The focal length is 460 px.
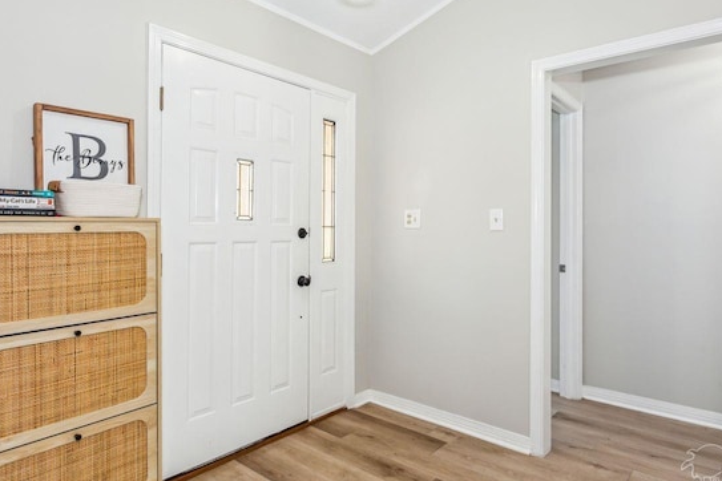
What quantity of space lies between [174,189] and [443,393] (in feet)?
6.39

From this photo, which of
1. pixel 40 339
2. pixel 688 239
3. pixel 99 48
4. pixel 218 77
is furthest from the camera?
pixel 688 239

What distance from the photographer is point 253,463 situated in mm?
2381

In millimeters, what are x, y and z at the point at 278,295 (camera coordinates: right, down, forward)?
(-468, 314, 2650)

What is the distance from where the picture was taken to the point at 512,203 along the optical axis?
253cm

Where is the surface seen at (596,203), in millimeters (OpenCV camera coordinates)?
(1696, -264, 3257)

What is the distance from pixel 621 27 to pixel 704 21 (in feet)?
1.10

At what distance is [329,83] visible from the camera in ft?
9.53

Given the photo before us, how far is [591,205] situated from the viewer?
3.28 meters

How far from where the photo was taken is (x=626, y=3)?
2.16 m

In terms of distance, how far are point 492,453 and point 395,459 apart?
53 cm

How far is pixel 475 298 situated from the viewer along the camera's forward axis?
2701mm

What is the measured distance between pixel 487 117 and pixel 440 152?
360mm

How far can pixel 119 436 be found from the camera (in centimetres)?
175

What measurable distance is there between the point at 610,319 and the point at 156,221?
2970 mm

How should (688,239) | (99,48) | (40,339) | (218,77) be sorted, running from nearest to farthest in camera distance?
(40,339) < (99,48) < (218,77) < (688,239)

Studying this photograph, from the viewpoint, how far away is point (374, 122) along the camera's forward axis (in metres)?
3.23

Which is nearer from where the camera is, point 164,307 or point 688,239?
point 164,307

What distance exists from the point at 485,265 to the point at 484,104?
94 cm

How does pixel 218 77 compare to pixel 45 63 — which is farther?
pixel 218 77

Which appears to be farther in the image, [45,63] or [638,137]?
[638,137]

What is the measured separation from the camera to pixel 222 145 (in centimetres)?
236

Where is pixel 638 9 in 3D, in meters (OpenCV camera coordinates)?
(1.32, -1.09, 2.12)
